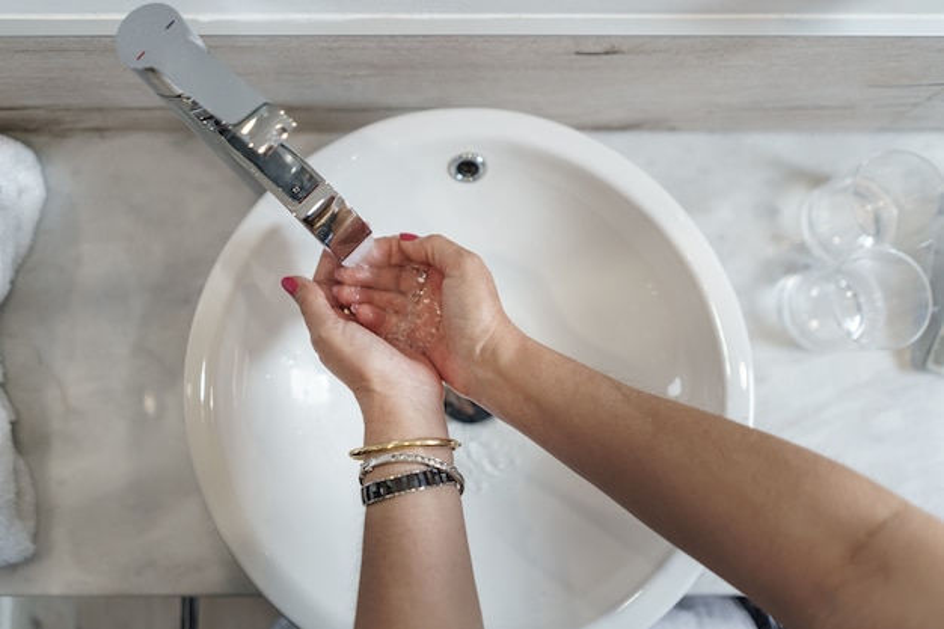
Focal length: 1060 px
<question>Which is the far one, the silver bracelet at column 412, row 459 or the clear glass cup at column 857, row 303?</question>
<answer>The clear glass cup.</answer>
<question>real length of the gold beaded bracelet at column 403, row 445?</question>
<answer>63 mm.</answer>
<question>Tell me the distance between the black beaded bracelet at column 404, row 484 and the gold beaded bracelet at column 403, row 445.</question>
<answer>25 mm.</answer>
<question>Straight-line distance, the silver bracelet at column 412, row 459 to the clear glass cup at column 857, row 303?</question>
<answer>377 mm.</answer>
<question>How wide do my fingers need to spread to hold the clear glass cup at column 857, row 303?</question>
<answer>69 mm.</answer>
